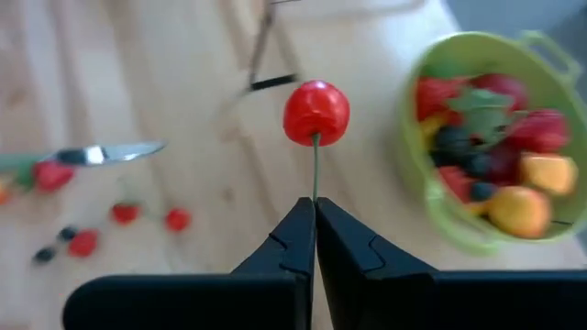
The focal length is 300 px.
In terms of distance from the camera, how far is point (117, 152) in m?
0.345

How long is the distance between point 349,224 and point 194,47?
39.7 cm

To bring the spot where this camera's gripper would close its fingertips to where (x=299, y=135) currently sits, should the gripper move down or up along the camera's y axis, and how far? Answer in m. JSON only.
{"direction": "up", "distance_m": 0.029}

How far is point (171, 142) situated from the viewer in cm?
36.3

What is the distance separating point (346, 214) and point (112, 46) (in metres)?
0.416

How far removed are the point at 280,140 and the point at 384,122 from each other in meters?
0.165

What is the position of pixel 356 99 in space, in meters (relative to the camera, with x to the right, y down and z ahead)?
(0.057, -0.057, 0.263)

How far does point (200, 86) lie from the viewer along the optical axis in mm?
392

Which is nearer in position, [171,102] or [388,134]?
[388,134]

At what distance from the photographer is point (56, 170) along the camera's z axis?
1.011ft

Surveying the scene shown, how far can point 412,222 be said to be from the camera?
0.243m

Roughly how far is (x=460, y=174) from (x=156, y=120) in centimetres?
33.1

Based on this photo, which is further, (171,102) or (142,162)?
(171,102)

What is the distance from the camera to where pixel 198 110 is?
1.254 feet

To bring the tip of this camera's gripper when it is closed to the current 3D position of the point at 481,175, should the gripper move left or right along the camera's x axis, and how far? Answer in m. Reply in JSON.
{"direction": "right", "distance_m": 0.117}

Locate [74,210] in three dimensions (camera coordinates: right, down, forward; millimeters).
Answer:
(-233, 50, 319)

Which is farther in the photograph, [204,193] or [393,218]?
[204,193]

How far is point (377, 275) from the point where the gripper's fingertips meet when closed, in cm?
5.1

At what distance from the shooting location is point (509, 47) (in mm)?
228

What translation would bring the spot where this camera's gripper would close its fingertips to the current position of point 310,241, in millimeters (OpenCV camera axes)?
(-6, 0, -36)

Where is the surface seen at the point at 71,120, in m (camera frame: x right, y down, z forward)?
(-0.255, -0.051, 0.344)

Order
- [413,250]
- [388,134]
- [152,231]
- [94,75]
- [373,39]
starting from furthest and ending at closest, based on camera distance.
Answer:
1. [94,75]
2. [152,231]
3. [373,39]
4. [388,134]
5. [413,250]

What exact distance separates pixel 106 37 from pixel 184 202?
0.790 ft

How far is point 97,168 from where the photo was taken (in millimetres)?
336

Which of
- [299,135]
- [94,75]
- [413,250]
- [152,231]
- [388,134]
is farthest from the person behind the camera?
[94,75]

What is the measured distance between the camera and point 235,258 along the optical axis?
341 millimetres

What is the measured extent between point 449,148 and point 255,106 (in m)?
0.263
